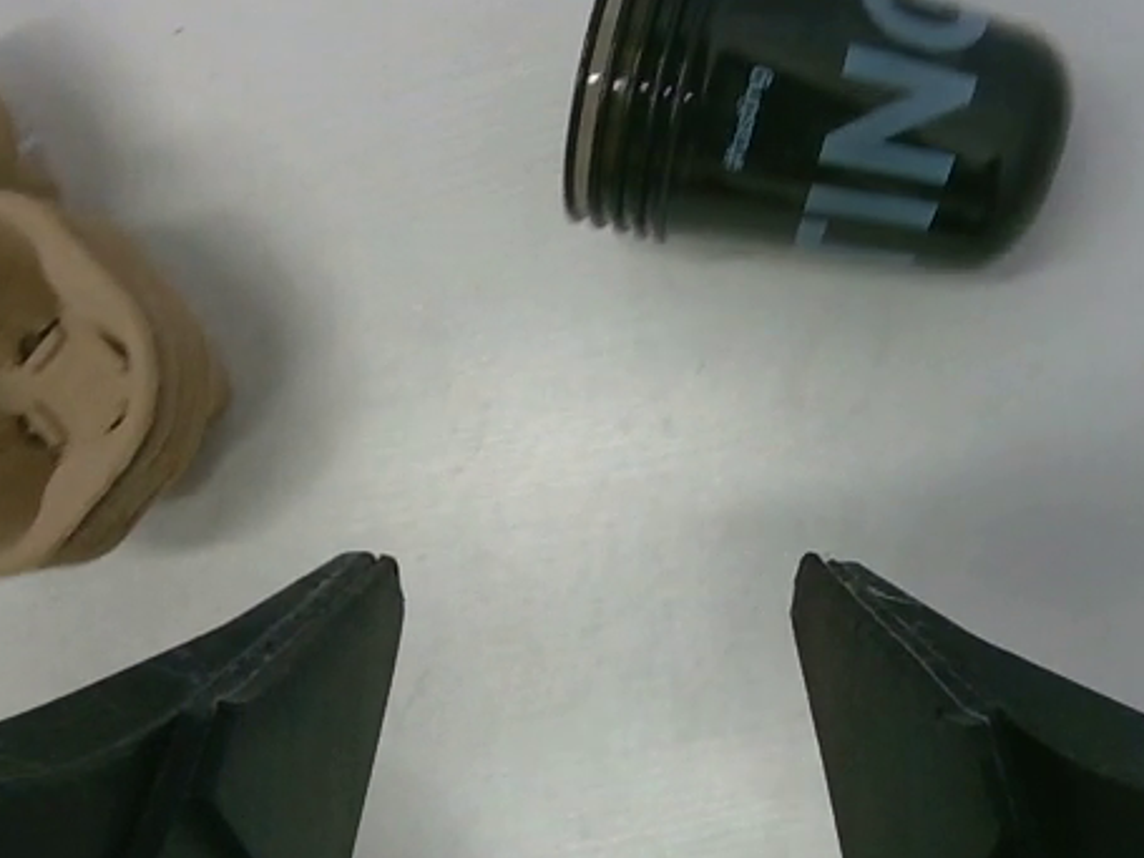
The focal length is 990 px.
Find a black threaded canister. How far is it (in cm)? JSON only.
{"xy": [818, 89], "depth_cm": 24.1}
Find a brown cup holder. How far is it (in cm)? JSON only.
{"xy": [1, 290], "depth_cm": 32.2}
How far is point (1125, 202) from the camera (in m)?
0.288
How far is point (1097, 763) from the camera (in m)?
0.069
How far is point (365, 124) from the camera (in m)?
0.350
